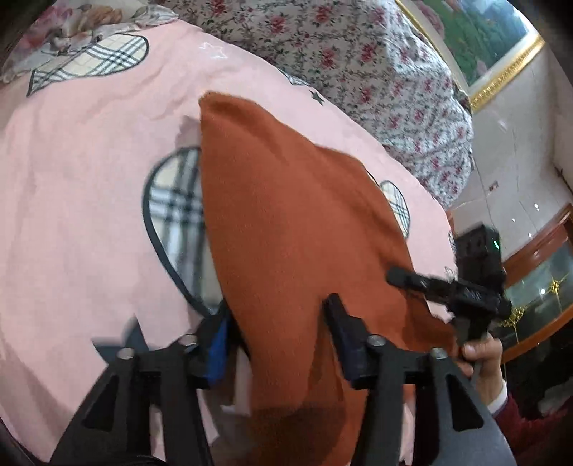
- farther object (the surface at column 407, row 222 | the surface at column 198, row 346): The surface at column 407, row 222.
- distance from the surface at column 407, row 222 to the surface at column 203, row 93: 49.5 centimeters.
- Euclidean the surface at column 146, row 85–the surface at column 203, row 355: 28.1 centimeters.
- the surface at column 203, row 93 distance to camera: 22.8 centimeters.
